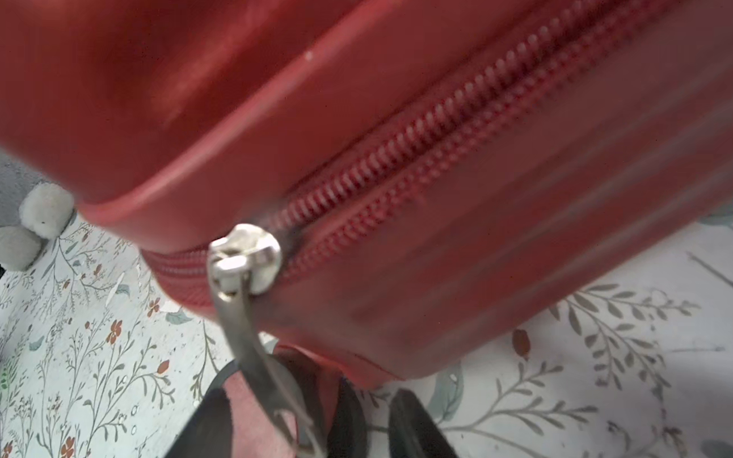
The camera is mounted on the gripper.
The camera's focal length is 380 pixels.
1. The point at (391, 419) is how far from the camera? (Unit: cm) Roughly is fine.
About 10 centimetres.
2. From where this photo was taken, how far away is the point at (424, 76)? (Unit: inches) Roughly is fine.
2 inches from the camera.
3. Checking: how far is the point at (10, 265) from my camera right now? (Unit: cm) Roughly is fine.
It's 43 centimetres away.
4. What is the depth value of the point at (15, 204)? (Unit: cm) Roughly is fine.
Estimated at 41 centimetres.
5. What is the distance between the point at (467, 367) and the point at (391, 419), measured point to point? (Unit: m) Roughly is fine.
They're about 0.07 metres apart.
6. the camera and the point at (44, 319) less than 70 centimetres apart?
yes
